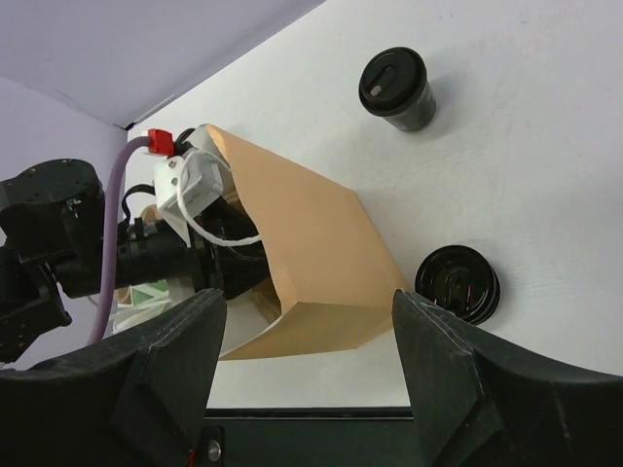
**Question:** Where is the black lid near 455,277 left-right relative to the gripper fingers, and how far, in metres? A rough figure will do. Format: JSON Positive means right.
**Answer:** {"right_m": 0.17}

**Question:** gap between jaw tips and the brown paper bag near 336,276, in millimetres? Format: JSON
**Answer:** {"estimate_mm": 207}

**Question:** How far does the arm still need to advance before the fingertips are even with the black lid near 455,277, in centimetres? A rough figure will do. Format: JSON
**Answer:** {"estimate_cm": 16}

